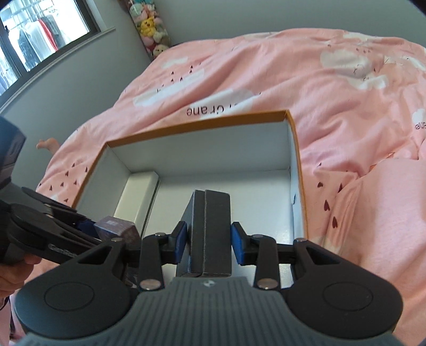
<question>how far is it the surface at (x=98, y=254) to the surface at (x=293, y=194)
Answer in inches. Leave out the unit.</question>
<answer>8.6</answer>
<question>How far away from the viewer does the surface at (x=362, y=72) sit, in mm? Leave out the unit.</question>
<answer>342</answer>
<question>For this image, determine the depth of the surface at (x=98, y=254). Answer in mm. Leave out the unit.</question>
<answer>74</answer>
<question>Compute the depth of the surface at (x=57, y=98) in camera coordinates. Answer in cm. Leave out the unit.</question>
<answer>104.0</answer>
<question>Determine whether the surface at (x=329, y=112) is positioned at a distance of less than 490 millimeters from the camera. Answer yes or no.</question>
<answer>Yes.</answer>
